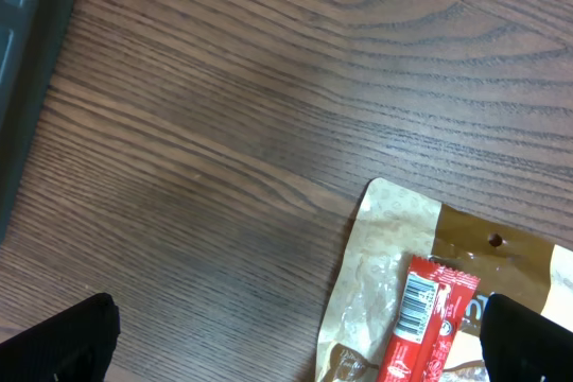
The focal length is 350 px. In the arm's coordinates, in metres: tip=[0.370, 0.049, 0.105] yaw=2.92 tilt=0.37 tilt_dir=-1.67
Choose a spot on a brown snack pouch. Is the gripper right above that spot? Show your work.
Brown snack pouch: at (464, 265)
Spot straight below the gripper: (302, 231)
Error right in the picture ≈ 0.088 m
Error up in the picture ≈ -0.013 m
Picture right, in the arm's axes = (cos(yaw), sin(yaw)) = (cos(2.92), sin(2.92)) = (-0.976, 0.220)
Picture up, in the arm's axes = (-sin(yaw), cos(yaw)) = (-0.220, -0.976)
Move = error right · picture right + error up · picture up = 0.088 · (-0.976, 0.220) + (-0.013) · (-0.220, -0.976) = (-0.083, 0.032) m
Target = tip + move = (0.370, 0.049) + (-0.083, 0.032) = (0.287, 0.081) m
Length of the move = √((-0.083)² + 0.032²) = 0.089 m
Lined up (within 0.02 m)? 0.089 ≥ 0.02, so no
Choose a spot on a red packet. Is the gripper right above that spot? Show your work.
Red packet: at (421, 317)
Spot straight below the gripper: (302, 231)
Error right in the picture ≈ 0.061 m
Error up in the picture ≈ -0.035 m
Picture right, in the arm's axes = (cos(yaw), sin(yaw)) = (cos(2.92), sin(2.92)) = (-0.976, 0.220)
Picture up, in the arm's axes = (-sin(yaw), cos(yaw)) = (-0.220, -0.976)
Move = error right · picture right + error up · picture up = 0.061 · (-0.976, 0.220) + (-0.035) · (-0.220, -0.976) = (-0.052, 0.048) m
Target = tip + move = (0.370, 0.049) + (-0.052, 0.048) = (0.318, 0.097) m
Length of the move = √((-0.052)² + 0.048²) = 0.071 m
Lined up (within 0.02 m)? 0.071 ≥ 0.02, so no
